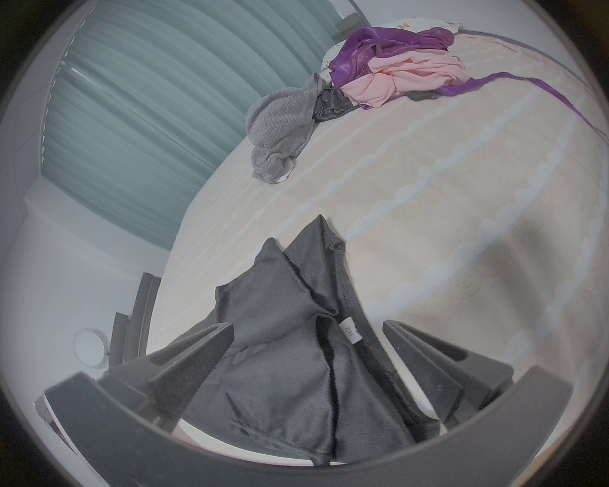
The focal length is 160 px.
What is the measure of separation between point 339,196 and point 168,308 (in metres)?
0.709

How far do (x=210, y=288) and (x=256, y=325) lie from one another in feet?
0.612

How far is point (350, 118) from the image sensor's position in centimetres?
25.7

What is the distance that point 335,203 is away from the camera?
190 mm

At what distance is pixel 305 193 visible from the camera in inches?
9.22

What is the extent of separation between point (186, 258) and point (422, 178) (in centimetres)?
70.2

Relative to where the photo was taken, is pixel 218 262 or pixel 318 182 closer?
pixel 318 182

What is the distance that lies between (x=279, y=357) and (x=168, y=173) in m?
1.930

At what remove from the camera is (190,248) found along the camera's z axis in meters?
0.551

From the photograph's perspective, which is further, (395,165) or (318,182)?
(318,182)

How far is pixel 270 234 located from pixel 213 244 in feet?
0.751

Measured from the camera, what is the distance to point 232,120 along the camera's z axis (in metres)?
1.094

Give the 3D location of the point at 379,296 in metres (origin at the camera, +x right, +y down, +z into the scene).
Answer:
(0.060, 0.042, 0.120)

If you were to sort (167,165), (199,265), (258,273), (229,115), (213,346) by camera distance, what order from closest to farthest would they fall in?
(213,346), (258,273), (199,265), (229,115), (167,165)

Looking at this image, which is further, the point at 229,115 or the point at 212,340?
the point at 229,115

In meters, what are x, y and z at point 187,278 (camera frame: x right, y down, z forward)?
(-0.359, 0.109, 0.436)

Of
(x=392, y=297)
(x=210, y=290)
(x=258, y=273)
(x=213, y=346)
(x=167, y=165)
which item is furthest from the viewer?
(x=167, y=165)

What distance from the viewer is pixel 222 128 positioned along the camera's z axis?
1.131 m

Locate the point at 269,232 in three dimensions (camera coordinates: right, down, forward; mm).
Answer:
(-53, -17, 249)

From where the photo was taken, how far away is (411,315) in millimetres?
99

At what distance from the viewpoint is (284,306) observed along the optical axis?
0.543ft

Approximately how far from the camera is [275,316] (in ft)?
0.554

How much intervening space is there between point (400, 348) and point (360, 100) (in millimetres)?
372
